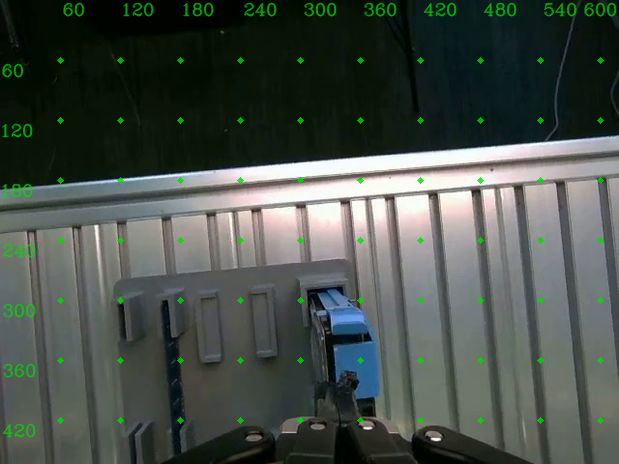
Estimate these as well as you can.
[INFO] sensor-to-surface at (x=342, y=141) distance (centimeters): 114
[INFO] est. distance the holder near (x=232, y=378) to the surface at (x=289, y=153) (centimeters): 89
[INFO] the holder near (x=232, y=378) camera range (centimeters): 33
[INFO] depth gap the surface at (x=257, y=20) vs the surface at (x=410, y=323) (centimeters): 81
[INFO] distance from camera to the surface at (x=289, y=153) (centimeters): 114
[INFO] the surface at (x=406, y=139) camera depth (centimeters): 115
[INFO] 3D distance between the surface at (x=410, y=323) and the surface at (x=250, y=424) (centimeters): 16
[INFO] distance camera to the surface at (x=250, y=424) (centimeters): 32
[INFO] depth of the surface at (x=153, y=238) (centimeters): 33
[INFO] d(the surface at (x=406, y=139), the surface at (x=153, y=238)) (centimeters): 97
